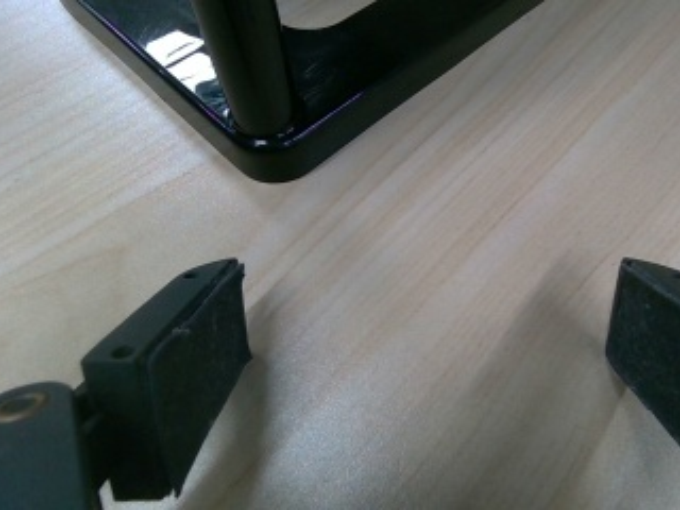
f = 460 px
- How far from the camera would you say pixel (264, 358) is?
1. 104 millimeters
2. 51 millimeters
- 1
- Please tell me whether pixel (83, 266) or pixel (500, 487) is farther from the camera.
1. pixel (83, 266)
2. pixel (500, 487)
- 1
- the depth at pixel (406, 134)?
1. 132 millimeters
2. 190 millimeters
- 1
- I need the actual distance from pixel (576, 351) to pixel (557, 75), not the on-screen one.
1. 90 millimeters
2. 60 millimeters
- 1
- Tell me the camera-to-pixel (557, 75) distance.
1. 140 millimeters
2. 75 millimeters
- 1
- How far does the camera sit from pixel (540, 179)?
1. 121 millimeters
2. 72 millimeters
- 1
